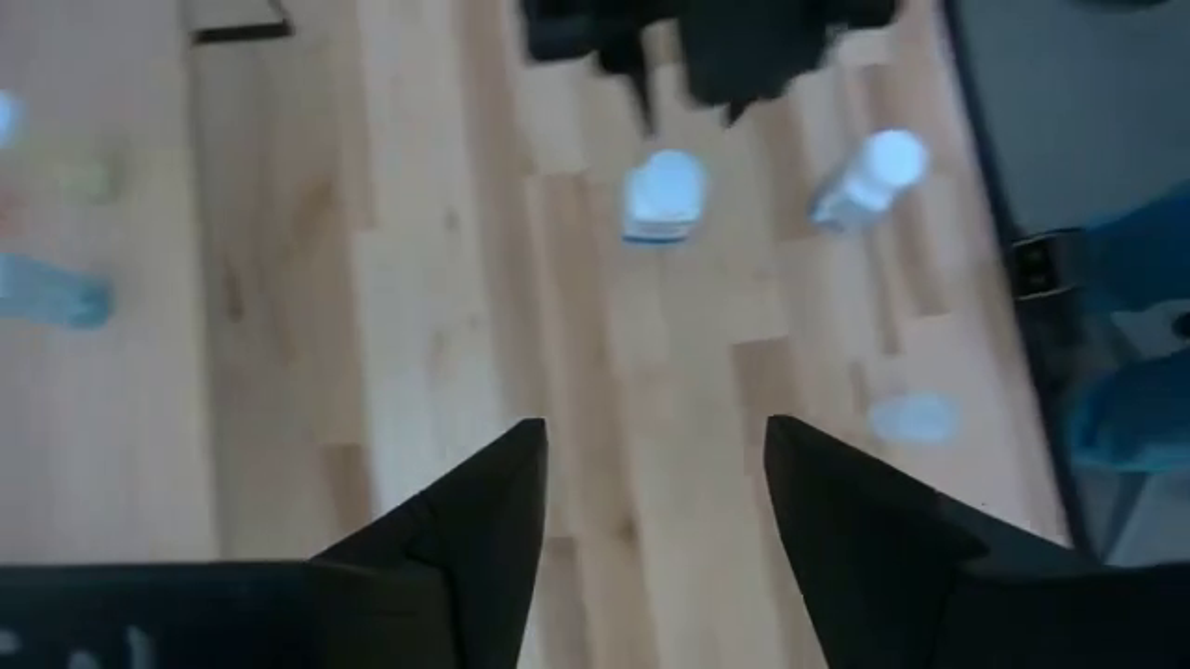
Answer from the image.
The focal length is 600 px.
### Which vertical direction in the image is the pale blue-capped bottle located at (x=51, y=296) from the white bottle located at (x=889, y=166)? Answer up or down.
down

### In terms of the image's left and right, which way does the pale blue-capped bottle located at (x=51, y=296) go to reach the white bottle located at (x=889, y=166)?
right

### Please say whether the white bottle located at (x=889, y=166) is too wide for gripper fingers that open to 3 inches. Reply YES or NO.
NO

### Judging by depth from the camera, is the pale blue-capped bottle located at (x=51, y=296) farther or closer than the white bottle located at (x=889, y=166)?
closer

